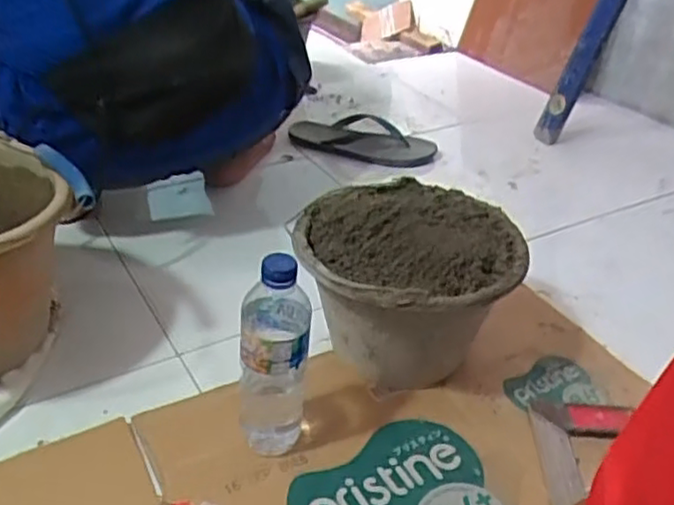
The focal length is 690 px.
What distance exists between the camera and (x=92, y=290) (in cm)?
92.0

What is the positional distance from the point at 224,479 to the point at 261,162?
2.250 feet

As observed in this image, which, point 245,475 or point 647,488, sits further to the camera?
point 245,475

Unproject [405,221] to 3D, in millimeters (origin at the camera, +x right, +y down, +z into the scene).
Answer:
(76, -35, 766)

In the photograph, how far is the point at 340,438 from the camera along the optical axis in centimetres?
73.5

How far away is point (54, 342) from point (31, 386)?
67mm

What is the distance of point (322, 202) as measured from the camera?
2.683 feet

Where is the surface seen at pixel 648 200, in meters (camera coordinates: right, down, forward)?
(0.567, -0.094, 1.255)

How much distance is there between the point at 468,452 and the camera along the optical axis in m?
0.725

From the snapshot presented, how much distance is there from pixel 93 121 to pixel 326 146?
524mm

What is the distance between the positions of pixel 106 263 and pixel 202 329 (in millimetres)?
211

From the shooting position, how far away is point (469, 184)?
1.287 m

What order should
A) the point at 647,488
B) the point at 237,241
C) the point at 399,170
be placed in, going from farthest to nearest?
the point at 399,170 → the point at 237,241 → the point at 647,488

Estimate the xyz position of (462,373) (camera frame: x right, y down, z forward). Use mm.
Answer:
(148, 143, 818)

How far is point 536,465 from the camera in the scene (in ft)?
2.349

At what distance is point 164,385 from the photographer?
808mm

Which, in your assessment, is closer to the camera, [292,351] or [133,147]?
[292,351]

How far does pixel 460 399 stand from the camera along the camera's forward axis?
2.590ft

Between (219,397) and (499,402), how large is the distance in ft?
1.047

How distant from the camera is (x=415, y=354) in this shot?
0.769m

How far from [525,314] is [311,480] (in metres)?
0.392

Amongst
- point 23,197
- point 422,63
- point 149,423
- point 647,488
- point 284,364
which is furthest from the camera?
point 422,63

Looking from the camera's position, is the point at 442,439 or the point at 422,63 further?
the point at 422,63
